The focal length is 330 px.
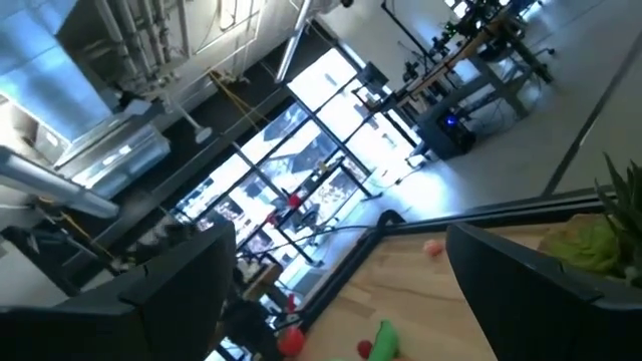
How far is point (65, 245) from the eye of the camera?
86.18 inches

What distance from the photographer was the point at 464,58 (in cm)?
310.4

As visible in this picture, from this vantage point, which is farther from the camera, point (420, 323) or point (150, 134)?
point (150, 134)

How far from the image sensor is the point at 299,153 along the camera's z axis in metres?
4.442

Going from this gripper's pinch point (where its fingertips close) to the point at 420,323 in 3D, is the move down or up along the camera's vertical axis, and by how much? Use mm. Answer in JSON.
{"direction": "down", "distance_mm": 184}

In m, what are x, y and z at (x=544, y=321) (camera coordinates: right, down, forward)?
(0.048, 0.031, 0.069)

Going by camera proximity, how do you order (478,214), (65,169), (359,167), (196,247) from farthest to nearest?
1. (359,167)
2. (65,169)
3. (478,214)
4. (196,247)

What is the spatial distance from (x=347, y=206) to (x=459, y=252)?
4.299 metres

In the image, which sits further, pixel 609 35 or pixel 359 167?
pixel 359 167

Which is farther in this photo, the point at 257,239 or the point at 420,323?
the point at 257,239

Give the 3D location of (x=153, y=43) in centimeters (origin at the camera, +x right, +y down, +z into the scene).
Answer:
(-163.3, -132.6, 320.4)

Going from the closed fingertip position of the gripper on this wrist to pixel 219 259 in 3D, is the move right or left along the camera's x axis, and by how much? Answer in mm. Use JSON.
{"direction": "left", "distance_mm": 38}

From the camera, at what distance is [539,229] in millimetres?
422

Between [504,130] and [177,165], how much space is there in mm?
3843

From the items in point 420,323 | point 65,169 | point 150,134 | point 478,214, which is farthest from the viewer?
point 150,134

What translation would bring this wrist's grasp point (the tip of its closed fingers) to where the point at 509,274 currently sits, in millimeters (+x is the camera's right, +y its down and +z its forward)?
(36, 5, -30)

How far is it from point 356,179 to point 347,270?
3.657 m

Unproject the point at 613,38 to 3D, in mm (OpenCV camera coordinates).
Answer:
(2604, -1237, 2881)

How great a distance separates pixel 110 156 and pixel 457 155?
389.0cm

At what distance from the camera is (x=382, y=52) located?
4132 mm

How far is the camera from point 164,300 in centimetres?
6.4

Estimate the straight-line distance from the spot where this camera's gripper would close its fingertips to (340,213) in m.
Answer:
4.275

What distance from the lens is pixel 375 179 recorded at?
4.460 metres

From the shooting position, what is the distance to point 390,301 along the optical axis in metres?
0.566

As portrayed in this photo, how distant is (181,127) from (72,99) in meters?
1.810

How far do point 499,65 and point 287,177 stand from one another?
9.122 feet

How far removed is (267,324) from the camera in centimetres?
70.4
